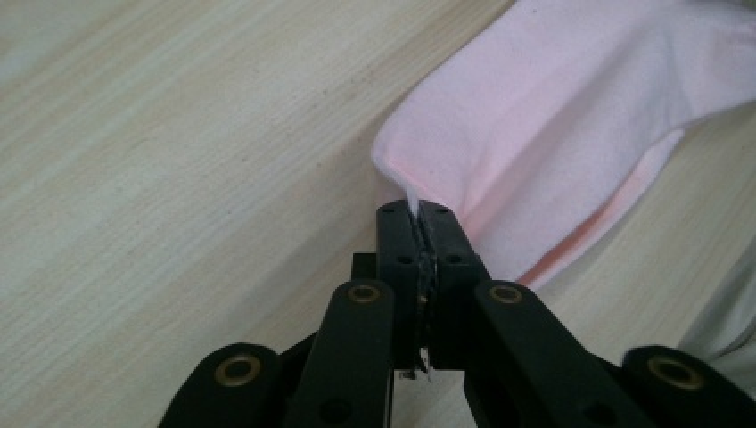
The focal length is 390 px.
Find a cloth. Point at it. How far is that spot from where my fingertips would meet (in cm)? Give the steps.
Where the fingertips would meet: at (411, 239), depth ≈ 11.4 cm
Cloth: at (528, 138), depth ≈ 13.5 cm
Ahead = object depth - fingertip depth = 13.5 - 11.4 = 2.1 cm
Right of the fingertips ≈ 4.3 cm
Down from the fingertips ≈ -3.4 cm
Distance = √(ahead² + right² + down²) = √(2.1² + 4.3² + (-3.4)²) = 5.9 cm
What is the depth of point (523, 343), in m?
0.061
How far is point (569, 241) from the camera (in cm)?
12.9
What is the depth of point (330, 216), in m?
0.133
